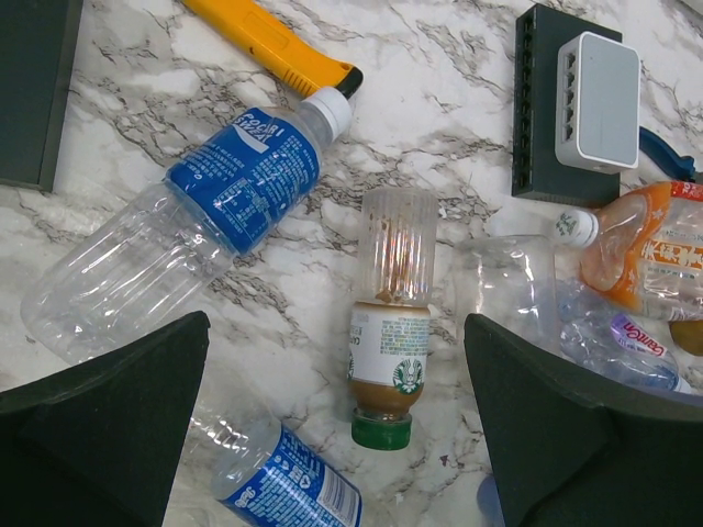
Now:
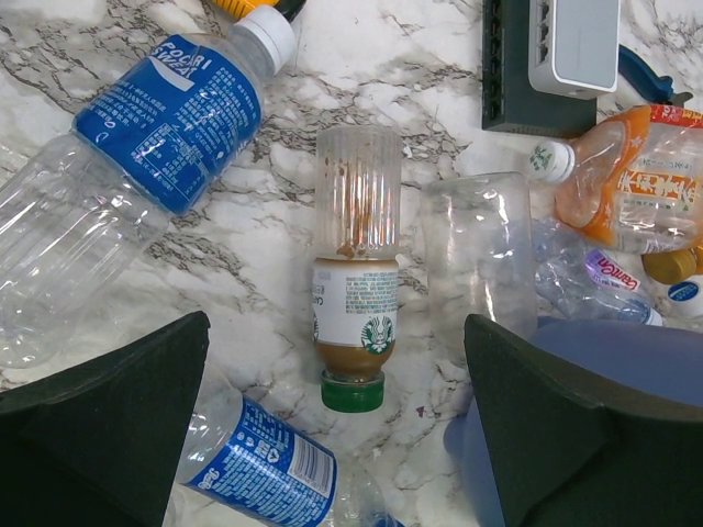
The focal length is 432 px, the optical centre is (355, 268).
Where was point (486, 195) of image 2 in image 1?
[513, 255]
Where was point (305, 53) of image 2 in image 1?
[358, 124]
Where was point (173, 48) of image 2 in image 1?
[252, 118]
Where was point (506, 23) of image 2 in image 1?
[535, 106]
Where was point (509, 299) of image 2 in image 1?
hidden
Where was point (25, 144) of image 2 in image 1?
[123, 189]
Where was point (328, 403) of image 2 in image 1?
[358, 439]
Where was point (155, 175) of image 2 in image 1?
[230, 219]
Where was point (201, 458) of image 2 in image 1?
[239, 476]
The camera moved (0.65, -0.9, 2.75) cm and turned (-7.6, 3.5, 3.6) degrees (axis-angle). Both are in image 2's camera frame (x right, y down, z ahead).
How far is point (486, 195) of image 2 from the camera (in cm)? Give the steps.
Match in image 1: (513, 255)
Lens distortion: small
Without the rotation = (513, 255) rotated by (7.6, -3.5, -3.6) degrees = (483, 189)
Shift in y = 189 - 195 = -6 px, too small to triangulate
Depth by eye ≈ 26.6 cm
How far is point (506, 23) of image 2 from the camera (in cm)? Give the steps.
Match in image 1: (535, 106)
Lens distortion: small
Without the rotation = (535, 106) rotated by (7.6, -3.5, -3.6) degrees = (502, 31)
Shift in y = 31 - 23 = 8 px, too small to triangulate
Depth by eye ≈ 31.1 cm
